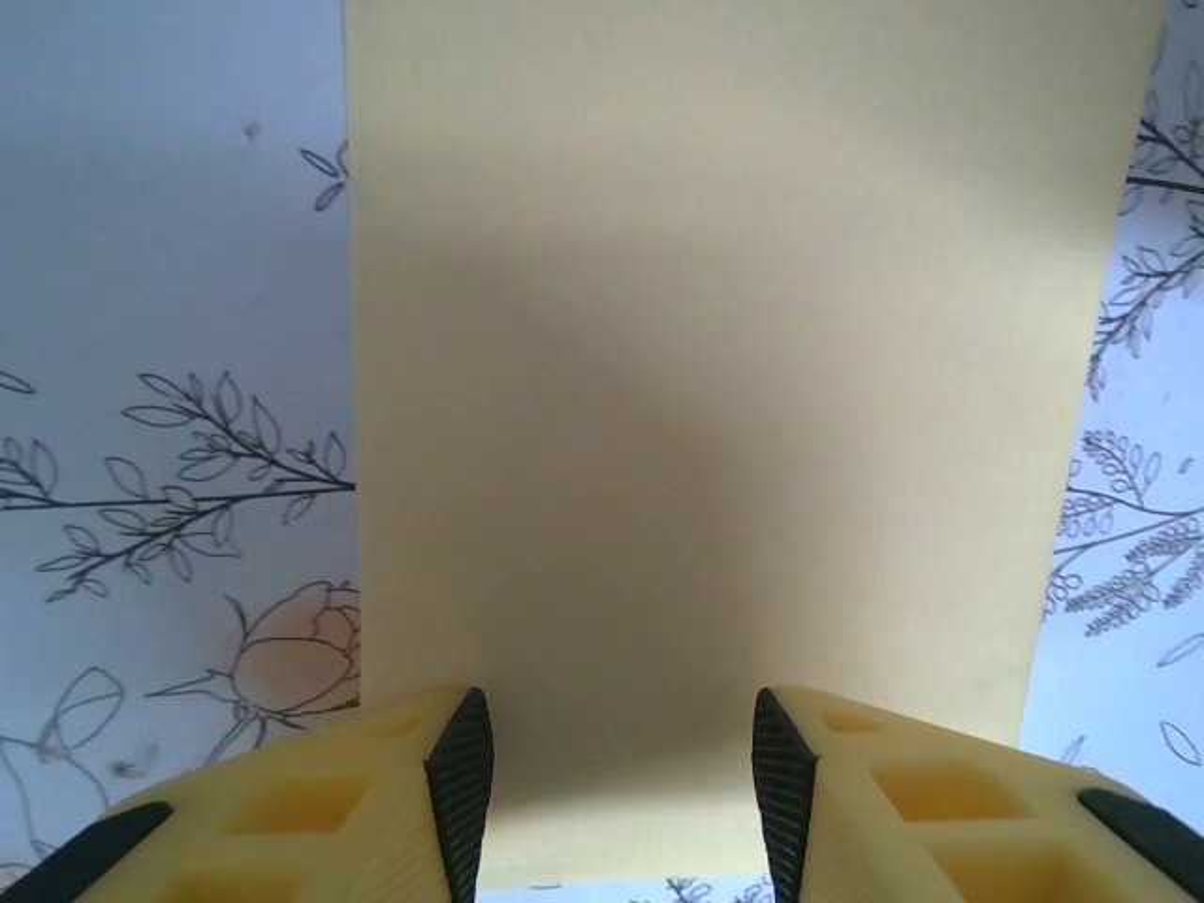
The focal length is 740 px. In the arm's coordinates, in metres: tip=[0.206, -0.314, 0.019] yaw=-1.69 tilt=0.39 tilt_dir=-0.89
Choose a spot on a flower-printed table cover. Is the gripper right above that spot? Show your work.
Flower-printed table cover: pixel (181, 616)
Spot straight below the gripper: (609, 698)
Gap right in the picture ≈ -0.050 m
Gap up in the picture ≈ 0.017 m
Picture right, in the arm's axes = (cos(yaw), sin(yaw)) = (cos(-1.69), sin(-1.69)) = (-0.119, -0.993)
Picture up, in the arm's axes = (-sin(yaw), cos(yaw)) = (0.993, -0.119)
Move = gap right · picture right + gap up · picture up = -0.050 · (-0.119, -0.993) + 0.017 · (0.993, -0.119) = (0.023, 0.048) m
New position = tip + move = (0.206, -0.314) + (0.023, 0.048) = (0.229, -0.266) m
Distance to move = √(0.023² + 0.048²) = 0.053 m
Lined up (within 0.02 m)? 0.053 ≥ 0.02, so no
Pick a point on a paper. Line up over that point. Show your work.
Paper: pixel (728, 283)
Spot straight below the gripper: (609, 698)
Gap right in the picture ≈ 0.017 m
Gap up in the picture ≈ 0.054 m
Picture right, in the arm's axes = (cos(yaw), sin(yaw)) = (cos(-1.69), sin(-1.69)) = (-0.119, -0.993)
Picture up, in the arm's axes = (-sin(yaw), cos(yaw)) = (0.993, -0.119)
Move = gap right · picture right + gap up · picture up = 0.017 · (-0.119, -0.993) + 0.054 · (0.993, -0.119) = (0.052, -0.023) m
New position = tip + move = (0.206, -0.314) + (0.052, -0.023) = (0.258, -0.337) m
Distance to move = √(0.052² + (-0.023)²) = 0.057 m
Lined up before the move (within 0.02 m)? 0.057 ≥ 0.02, so no
